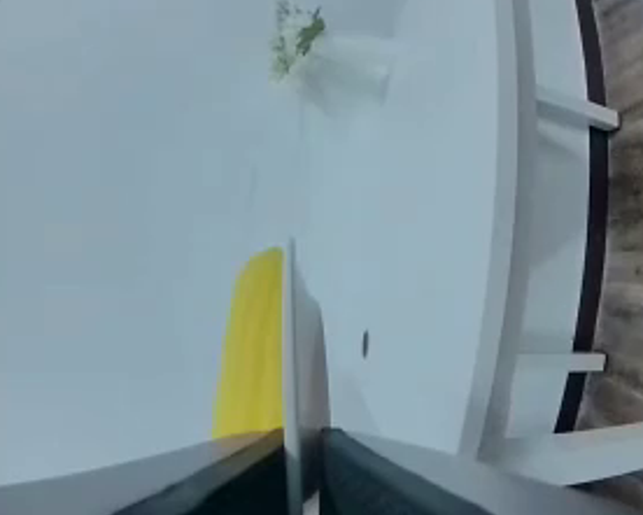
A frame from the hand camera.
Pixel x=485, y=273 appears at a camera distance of 13 inches.
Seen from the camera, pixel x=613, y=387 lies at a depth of 33 inches.
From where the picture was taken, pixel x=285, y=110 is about 35 inches away.
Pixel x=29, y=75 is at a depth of 33 inches.
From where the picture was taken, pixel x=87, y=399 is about 33 inches away.
